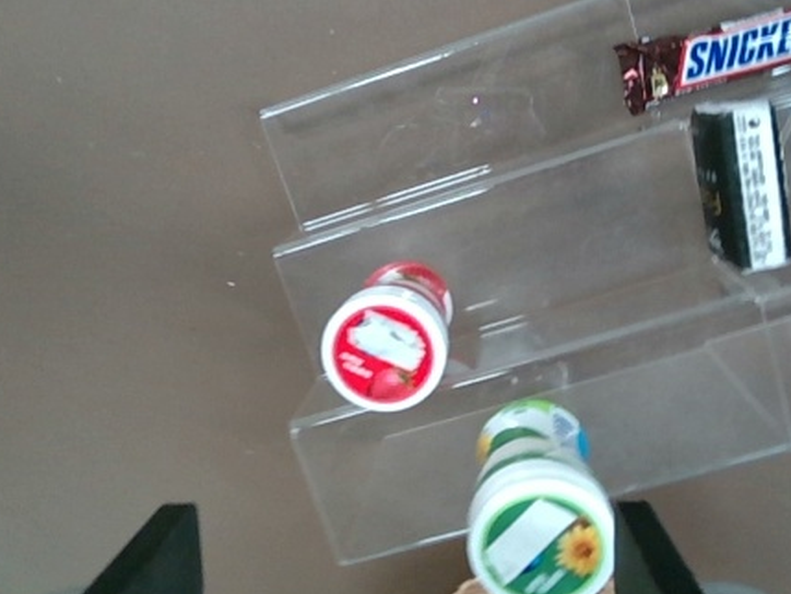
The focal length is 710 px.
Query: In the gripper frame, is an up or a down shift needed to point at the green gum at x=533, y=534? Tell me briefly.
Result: Go down.
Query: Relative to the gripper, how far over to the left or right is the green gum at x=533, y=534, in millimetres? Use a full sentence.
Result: The left/right displacement of the green gum at x=533, y=534 relative to the tool tip is 38 mm right.
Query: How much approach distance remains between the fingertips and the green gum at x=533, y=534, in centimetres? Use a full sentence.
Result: Along the gripper's pointing direction, the green gum at x=533, y=534 lies ahead of the fingertips by 9.4 cm.
